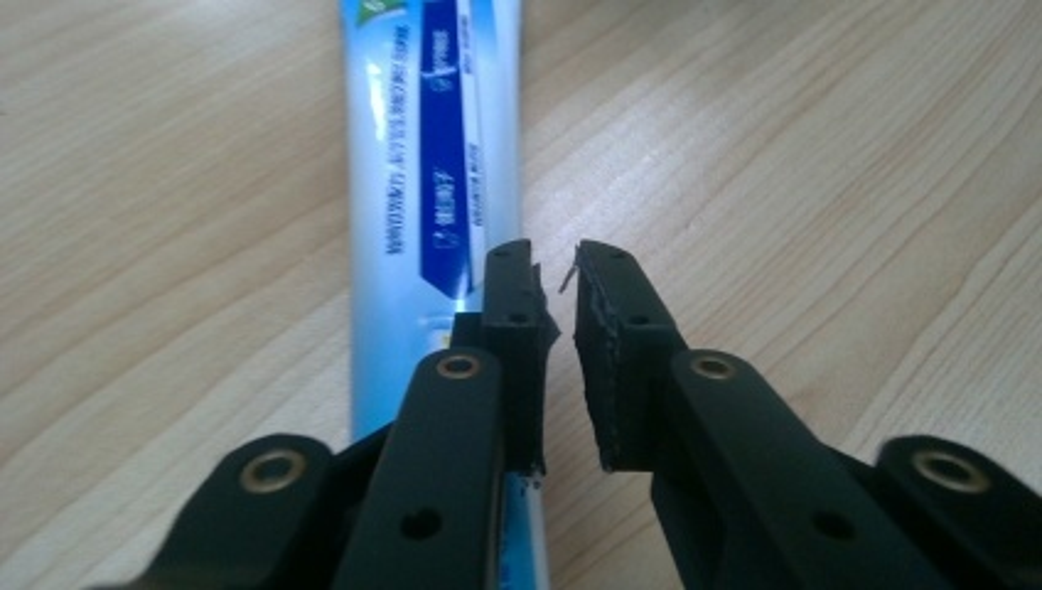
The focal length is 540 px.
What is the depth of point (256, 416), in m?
0.13
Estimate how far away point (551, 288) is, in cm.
14.3
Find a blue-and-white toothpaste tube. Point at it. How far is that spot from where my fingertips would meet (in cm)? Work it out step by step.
Where the fingertips would meet: at (568, 304), depth ≈ 11.2 cm
Blue-and-white toothpaste tube: at (431, 47), depth ≈ 13.7 cm
Forward = object depth - fingertip depth = 13.7 - 11.2 = 2.5 cm
Right of the fingertips ≈ -3.3 cm
Down from the fingertips ≈ -6.6 cm
Straight-line distance = √(forward² + right² + down²) = √(2.5² + (-3.3)² + (-6.6)²) = 7.8 cm
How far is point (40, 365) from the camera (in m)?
0.13
